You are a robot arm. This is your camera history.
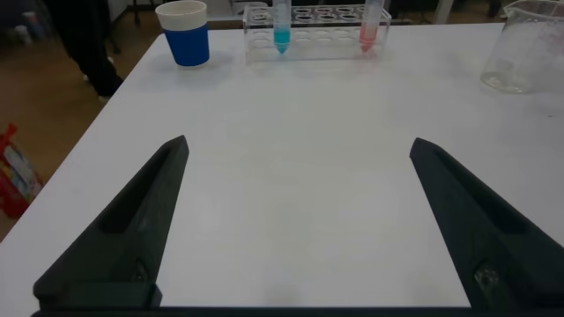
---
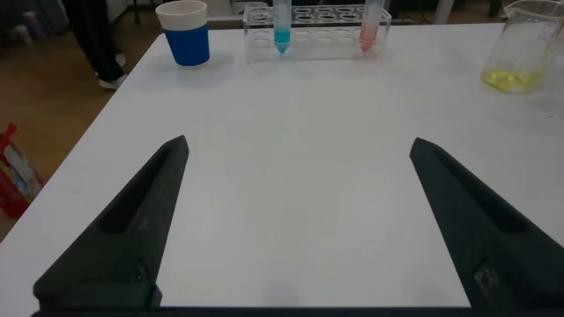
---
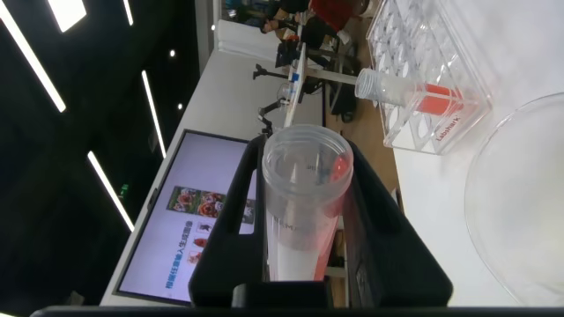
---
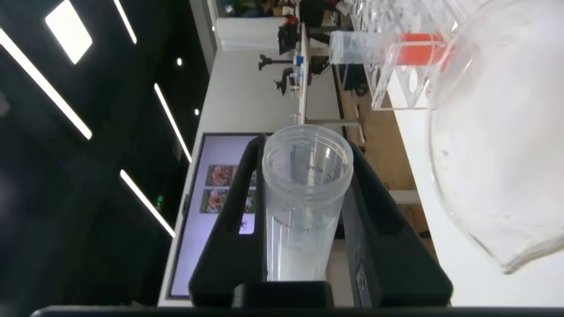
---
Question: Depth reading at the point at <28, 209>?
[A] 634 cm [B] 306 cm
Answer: [B] 306 cm

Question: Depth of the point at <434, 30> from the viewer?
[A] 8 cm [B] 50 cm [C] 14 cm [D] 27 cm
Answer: [D] 27 cm

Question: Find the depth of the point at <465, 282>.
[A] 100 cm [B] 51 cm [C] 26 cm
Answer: [C] 26 cm

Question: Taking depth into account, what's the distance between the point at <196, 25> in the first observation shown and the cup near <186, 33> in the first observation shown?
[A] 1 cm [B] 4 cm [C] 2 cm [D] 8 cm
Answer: [C] 2 cm

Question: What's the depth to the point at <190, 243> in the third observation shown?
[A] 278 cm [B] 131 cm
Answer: [A] 278 cm

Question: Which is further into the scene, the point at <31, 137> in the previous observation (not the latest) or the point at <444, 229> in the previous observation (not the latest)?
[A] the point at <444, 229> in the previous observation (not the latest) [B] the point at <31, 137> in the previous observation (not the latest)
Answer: [B] the point at <31, 137> in the previous observation (not the latest)

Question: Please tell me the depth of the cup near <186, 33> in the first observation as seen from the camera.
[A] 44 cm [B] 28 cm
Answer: [A] 44 cm

